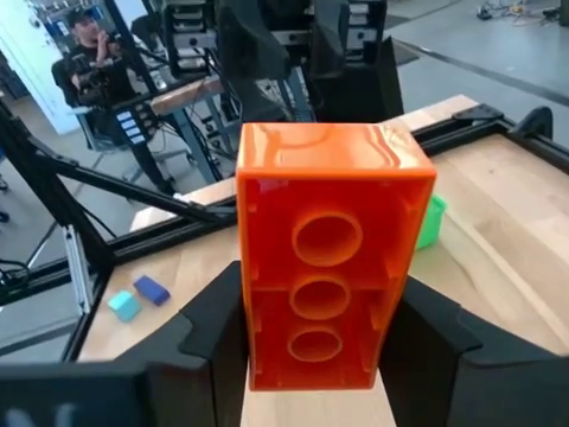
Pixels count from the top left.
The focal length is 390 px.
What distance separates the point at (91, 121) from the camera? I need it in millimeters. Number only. 1955
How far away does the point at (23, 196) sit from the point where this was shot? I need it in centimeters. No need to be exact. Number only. 380
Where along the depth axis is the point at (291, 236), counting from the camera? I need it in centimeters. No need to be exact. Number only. 7
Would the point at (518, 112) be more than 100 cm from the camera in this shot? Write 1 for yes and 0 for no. 1
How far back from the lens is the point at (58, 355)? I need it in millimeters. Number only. 1756
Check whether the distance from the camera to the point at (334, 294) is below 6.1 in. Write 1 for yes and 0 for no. 1
